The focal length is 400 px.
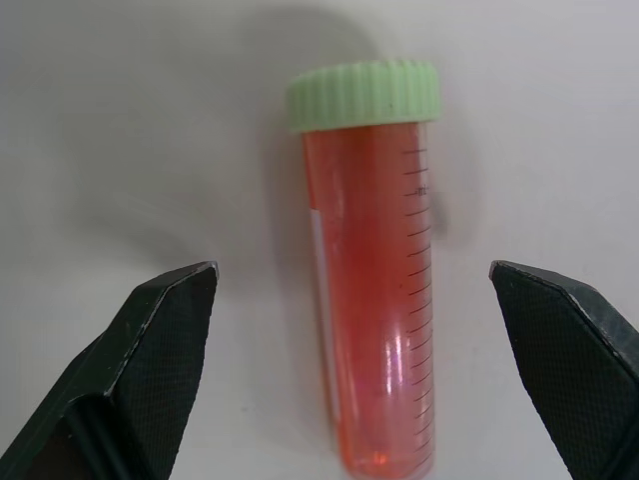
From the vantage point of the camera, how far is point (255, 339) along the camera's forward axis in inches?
4.61

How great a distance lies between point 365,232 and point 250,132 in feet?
0.133

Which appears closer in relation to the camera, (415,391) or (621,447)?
(621,447)

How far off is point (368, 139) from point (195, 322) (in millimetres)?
56

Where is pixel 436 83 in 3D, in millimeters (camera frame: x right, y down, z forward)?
(29, -40, 97)

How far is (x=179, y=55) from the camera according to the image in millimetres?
96

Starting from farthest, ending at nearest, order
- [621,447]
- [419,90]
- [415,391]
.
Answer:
1. [415,391]
2. [419,90]
3. [621,447]

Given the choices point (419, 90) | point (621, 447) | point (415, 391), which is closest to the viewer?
point (621, 447)

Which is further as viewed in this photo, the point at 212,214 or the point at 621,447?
the point at 212,214

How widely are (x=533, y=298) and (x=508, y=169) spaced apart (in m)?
0.050

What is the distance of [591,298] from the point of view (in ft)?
0.233

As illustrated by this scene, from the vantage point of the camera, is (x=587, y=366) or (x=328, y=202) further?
(x=328, y=202)

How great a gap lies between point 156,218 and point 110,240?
14 millimetres

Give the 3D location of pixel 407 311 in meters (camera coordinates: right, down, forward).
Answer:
(0.023, 0.018, 0.104)

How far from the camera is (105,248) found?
105mm

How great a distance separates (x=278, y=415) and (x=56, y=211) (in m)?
0.087

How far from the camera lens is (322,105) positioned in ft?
0.287

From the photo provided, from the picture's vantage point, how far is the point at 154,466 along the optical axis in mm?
64

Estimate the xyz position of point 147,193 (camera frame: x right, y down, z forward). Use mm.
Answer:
(-46, -13, 104)

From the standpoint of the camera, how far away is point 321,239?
0.102 m

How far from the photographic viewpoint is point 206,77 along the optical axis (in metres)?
0.098

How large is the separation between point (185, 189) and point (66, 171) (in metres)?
0.030

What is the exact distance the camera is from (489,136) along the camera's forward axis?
0.113 m
